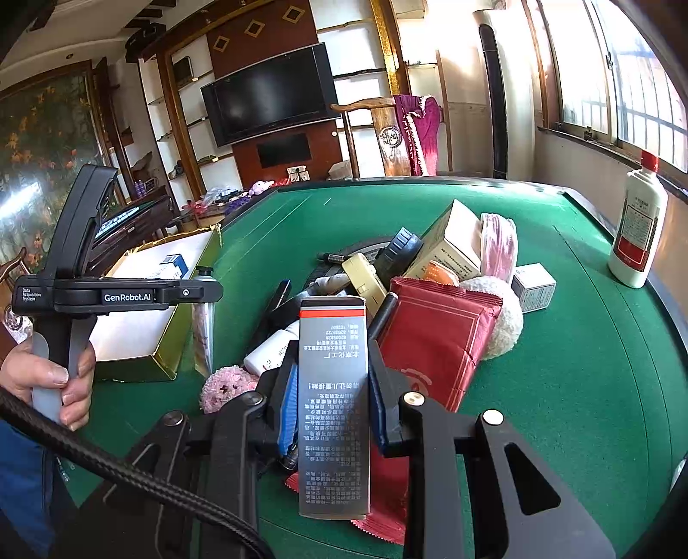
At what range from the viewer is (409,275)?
0.228 meters

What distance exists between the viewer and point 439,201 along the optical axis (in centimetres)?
46.5

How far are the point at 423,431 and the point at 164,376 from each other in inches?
10.13

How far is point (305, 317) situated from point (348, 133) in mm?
1114

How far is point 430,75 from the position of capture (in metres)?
1.407

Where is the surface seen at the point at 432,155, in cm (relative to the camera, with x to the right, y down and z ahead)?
(46.0, -57.5, 103.4)

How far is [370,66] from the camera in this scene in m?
1.518

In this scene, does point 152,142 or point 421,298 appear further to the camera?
point 152,142

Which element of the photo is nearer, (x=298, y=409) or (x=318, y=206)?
(x=298, y=409)

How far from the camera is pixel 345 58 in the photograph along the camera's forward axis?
59.47 inches

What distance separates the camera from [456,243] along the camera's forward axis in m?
0.196

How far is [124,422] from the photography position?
0.598ft

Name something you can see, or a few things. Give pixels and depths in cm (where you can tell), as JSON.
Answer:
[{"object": "tall grey box", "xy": [335, 400], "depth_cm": 9.1}, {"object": "pink fluffy ball", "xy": [225, 382], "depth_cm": 17.8}, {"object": "large white bottle", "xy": [638, 232]}]

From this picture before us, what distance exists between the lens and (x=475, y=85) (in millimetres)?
1356

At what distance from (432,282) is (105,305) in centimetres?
21.5

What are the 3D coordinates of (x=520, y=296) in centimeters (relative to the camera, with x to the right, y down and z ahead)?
(17.6, 1.1, 19.9)

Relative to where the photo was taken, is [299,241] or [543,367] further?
[299,241]

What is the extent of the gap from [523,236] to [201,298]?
423mm
